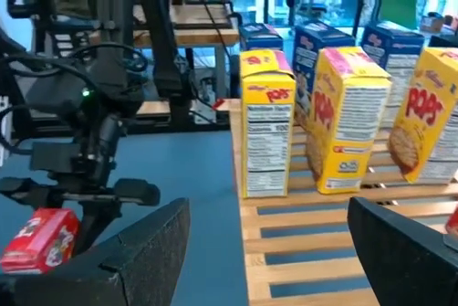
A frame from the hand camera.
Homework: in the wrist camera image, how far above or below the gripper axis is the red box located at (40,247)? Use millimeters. Down 124 mm.
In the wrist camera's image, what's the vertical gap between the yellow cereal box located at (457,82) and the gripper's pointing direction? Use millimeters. Up 33 mm.
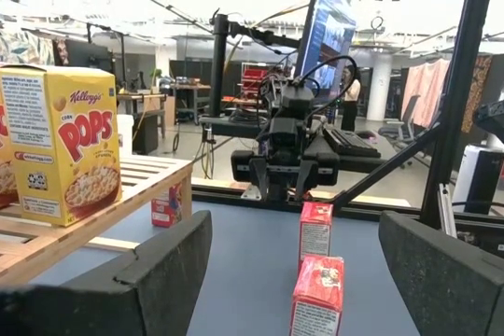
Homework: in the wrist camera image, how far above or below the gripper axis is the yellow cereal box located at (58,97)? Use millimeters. Up 31 mm.
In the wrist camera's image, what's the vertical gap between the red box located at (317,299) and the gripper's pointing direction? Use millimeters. Down 133 mm.
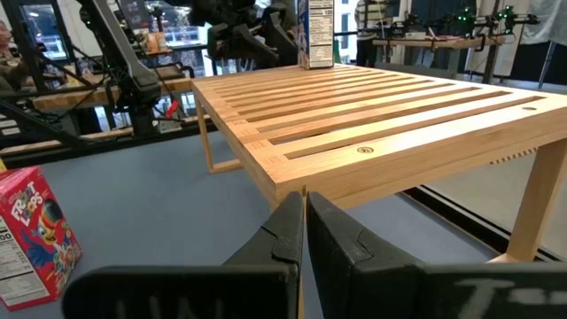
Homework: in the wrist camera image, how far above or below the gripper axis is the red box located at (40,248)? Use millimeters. Down 129 mm.
